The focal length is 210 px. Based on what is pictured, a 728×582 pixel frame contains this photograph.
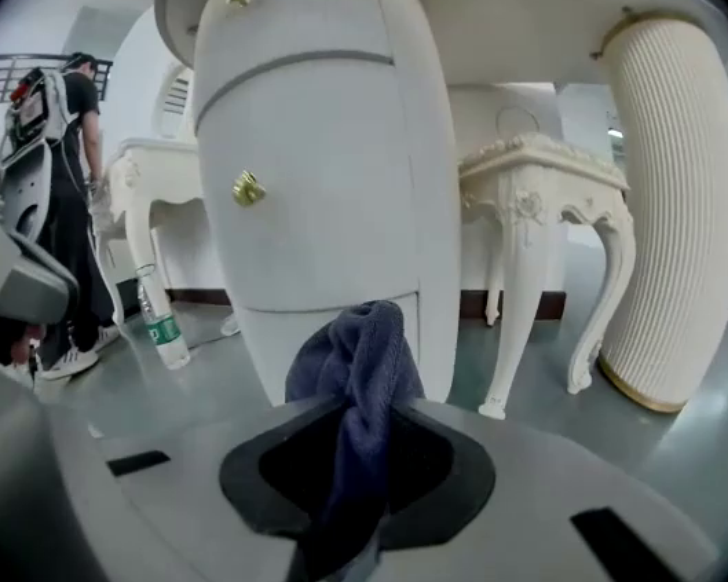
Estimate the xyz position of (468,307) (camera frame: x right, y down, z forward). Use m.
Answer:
(0.342, 0.053, 0.637)

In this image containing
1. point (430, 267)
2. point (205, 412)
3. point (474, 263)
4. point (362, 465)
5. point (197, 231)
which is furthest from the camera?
point (197, 231)

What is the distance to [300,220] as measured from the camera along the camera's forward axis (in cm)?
16.3

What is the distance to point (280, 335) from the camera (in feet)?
0.691

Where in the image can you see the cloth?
(359, 372)

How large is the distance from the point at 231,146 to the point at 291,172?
71mm

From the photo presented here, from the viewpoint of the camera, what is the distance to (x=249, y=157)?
0.488 ft

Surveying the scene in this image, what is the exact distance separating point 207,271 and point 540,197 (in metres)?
1.343

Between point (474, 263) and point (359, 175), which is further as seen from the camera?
point (474, 263)

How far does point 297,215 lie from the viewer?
161 mm

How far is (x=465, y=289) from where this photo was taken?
62.3cm

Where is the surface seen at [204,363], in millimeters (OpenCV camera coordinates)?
(-508, 231, 544)

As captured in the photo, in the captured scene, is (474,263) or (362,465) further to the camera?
(474,263)

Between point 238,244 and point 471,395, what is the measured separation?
0.457 m

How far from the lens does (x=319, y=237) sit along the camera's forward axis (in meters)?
0.168

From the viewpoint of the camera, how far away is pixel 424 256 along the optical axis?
0.657 feet

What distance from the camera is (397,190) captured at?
172 mm

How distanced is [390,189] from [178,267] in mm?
1524
